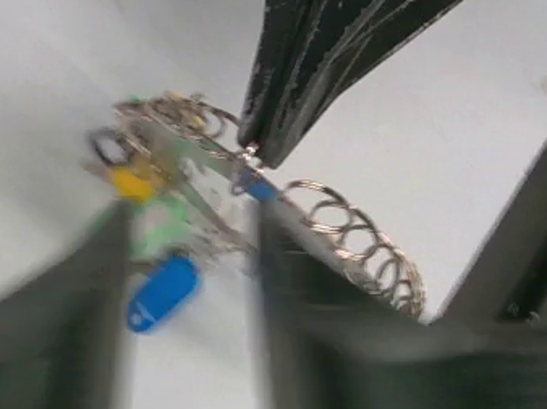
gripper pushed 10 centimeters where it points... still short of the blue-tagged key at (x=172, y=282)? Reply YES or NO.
NO.
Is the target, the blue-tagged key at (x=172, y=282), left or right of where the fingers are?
Left.
